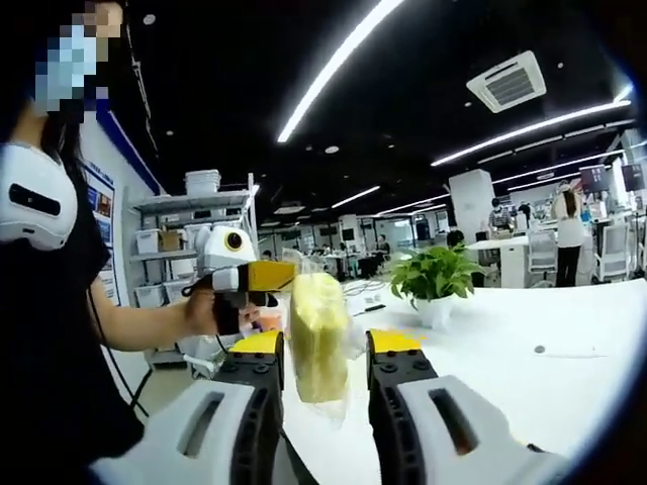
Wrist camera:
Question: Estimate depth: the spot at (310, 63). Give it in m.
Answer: 1.49 m

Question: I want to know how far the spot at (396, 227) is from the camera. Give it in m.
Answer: 5.53 m

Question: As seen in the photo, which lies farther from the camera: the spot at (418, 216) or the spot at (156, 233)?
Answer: The spot at (418, 216)

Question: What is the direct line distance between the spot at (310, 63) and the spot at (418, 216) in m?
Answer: 4.90 m

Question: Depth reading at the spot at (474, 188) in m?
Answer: 4.46 m

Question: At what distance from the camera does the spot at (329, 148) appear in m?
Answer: 3.34 m

